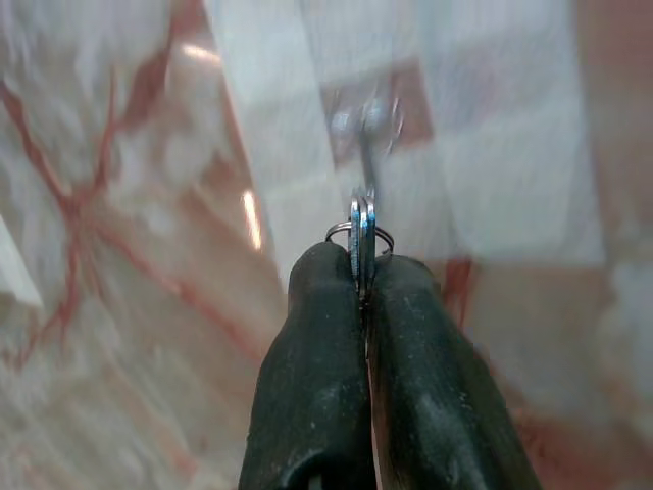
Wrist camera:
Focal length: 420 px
Operator: Find the depth of the small metal hook seen at (369, 117). (Unit: cm)
Robot: 12.0 cm
Operator: How do the surface at (209, 277) and the surface at (20, 135) compare, which is closer to the camera?
Robot: the surface at (209, 277)
Operator: Would you say the surface at (14, 185) sits under 30 cm away from the camera?
Robot: yes
Operator: For this image, determine the depth of the surface at (327, 170). (Unit: cm)
Robot: 13.3 cm
